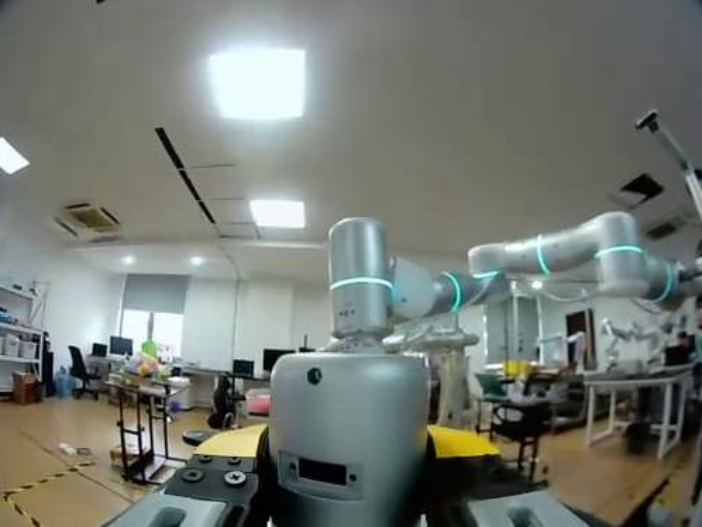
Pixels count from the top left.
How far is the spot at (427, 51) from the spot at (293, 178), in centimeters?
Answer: roughly 169.6 centimeters
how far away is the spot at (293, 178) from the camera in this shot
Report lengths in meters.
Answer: roughly 2.713 meters
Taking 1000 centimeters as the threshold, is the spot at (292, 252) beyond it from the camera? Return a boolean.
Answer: false
